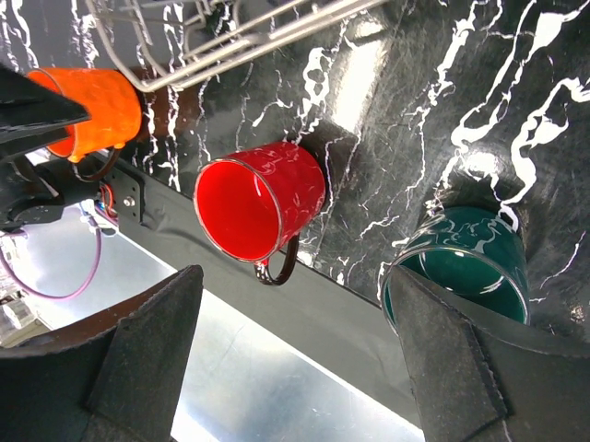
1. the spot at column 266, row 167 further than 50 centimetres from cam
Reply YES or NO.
NO
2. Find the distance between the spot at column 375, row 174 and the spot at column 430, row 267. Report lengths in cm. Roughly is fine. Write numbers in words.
nine centimetres
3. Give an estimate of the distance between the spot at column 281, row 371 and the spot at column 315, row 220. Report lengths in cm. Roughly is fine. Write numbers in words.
twenty-three centimetres
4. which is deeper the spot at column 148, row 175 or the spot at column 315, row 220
the spot at column 148, row 175
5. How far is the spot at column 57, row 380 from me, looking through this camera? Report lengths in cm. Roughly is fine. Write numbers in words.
six centimetres
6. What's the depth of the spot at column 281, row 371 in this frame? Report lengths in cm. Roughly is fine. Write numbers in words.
forty-seven centimetres
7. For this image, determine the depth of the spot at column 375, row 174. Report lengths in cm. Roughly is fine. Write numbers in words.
thirty-one centimetres
